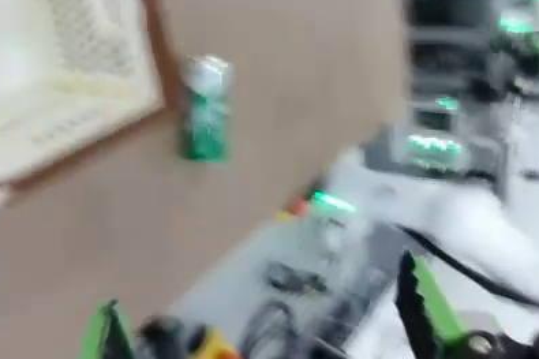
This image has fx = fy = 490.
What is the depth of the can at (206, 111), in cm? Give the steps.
Actual size ≈ 13.5 cm
Opposite edges: (204, 159), (209, 54)
Size in pixels = √((209 - 204)² + (159 - 54)²) = 105 px
Distance = focal length · actual size / size in pixels = 490 · 13.5 / 105 = 63.0 cm
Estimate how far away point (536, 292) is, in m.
0.806
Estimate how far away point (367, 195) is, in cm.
108.0
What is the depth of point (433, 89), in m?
2.955
